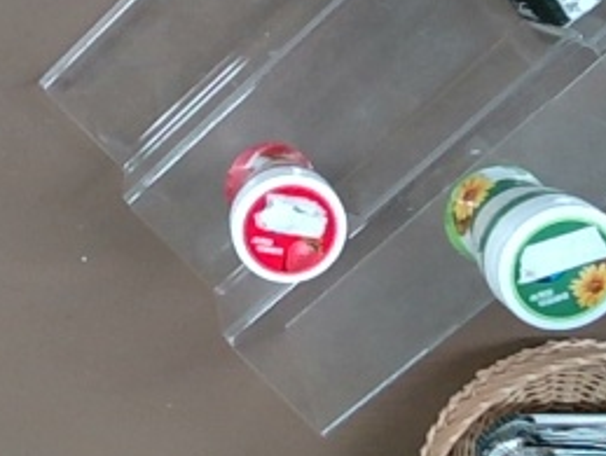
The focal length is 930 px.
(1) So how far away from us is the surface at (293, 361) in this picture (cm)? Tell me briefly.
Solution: 60.1 cm from the camera.
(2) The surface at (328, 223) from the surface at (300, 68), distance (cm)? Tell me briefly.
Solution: Around 21.5 cm, point to point.
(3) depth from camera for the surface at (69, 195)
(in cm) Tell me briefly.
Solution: Estimated at 59.3 cm.
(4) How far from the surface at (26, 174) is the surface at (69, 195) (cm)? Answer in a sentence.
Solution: It comes to 3.1 cm.
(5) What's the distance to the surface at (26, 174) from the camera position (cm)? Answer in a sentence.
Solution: It's roughly 58.5 cm from the lens.
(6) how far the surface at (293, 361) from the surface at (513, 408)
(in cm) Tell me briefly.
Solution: Around 15.8 cm, point to point.
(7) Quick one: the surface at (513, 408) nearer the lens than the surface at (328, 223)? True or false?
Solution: False.
